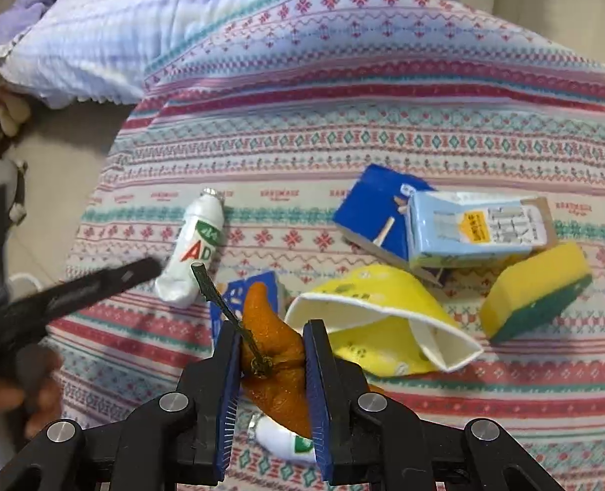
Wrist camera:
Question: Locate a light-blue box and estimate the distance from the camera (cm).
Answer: x=472, y=235, 24.6 centimetres

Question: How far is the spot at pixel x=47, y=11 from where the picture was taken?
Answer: 91.3 centimetres

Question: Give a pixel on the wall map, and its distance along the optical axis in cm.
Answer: The camera can't see the wall map from here.

